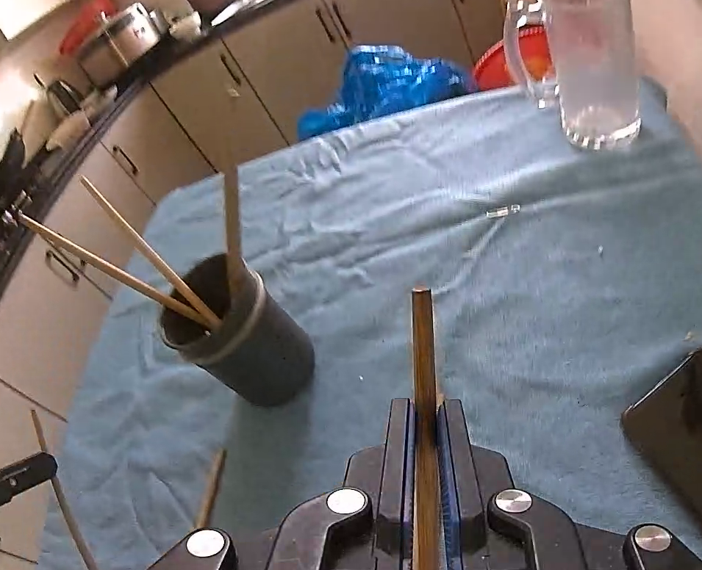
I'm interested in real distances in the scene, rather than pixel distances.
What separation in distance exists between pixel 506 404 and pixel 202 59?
1.544 metres

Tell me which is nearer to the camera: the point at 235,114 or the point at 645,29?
the point at 645,29

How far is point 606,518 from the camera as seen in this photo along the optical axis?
20.0 cm

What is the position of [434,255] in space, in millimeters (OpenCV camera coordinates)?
(69, -24, 370)

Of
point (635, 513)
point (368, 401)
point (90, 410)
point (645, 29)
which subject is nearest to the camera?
point (635, 513)

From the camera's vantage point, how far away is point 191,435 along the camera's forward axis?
1.219 feet

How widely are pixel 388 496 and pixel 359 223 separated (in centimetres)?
36.9

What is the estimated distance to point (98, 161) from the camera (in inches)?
48.67

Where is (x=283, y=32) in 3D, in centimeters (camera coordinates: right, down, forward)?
(-24.5, -81.5, 129.6)

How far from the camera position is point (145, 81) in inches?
56.63

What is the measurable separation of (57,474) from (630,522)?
57.1 cm

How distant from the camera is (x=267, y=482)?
1.027 ft

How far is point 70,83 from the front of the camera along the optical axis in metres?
1.570

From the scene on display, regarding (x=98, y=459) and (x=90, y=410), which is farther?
(x=90, y=410)

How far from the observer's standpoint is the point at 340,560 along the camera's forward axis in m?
0.069

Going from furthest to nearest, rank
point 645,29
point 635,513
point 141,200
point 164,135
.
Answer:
point 164,135, point 141,200, point 645,29, point 635,513

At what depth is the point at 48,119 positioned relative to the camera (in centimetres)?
150.3

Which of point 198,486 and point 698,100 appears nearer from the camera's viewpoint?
point 198,486

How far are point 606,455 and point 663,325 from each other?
9.9 centimetres

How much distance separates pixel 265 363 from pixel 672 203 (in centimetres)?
34.4

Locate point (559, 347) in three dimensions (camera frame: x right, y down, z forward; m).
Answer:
(0.138, 0.042, 0.277)

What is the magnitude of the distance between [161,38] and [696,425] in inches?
74.93

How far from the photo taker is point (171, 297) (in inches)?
12.52
